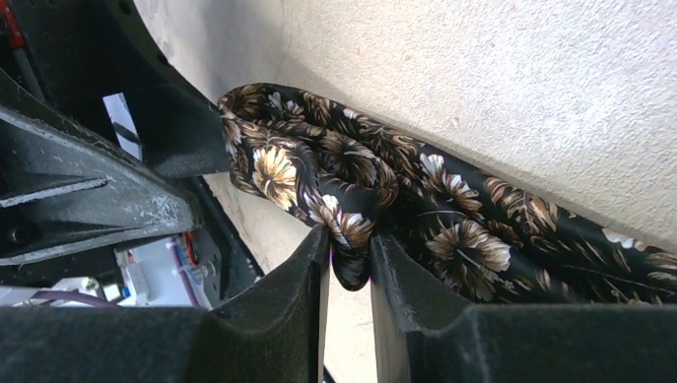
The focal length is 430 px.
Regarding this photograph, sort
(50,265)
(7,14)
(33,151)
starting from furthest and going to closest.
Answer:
(50,265)
(7,14)
(33,151)

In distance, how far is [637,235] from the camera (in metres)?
0.09

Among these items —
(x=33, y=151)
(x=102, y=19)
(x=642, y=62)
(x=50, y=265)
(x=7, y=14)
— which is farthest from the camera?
(x=50, y=265)

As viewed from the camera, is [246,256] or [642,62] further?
[246,256]

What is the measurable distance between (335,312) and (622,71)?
0.17 m

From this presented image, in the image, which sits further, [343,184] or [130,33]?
[130,33]

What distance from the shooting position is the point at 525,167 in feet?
0.35

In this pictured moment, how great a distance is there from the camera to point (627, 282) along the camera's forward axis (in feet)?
0.28

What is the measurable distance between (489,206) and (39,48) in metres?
0.20

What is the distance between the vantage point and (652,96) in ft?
0.26

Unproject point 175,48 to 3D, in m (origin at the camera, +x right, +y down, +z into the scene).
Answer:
(-0.119, -0.105, 0.315)

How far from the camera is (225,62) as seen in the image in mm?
248

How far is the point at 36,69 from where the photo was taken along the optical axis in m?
0.19

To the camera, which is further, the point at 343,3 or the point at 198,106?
the point at 198,106

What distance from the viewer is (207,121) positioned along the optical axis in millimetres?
221

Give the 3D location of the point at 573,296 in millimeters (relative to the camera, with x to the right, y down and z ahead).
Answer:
(52, 24, 93)

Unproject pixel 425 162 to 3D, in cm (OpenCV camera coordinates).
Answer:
(2.6, -0.9, 12.7)

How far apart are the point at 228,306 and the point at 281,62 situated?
0.14 m

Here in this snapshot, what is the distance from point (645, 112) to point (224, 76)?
0.22m

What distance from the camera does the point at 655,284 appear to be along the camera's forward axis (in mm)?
82

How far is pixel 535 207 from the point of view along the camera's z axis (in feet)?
0.33

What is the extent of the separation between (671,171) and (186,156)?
0.21 m

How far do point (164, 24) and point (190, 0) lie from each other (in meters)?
0.07
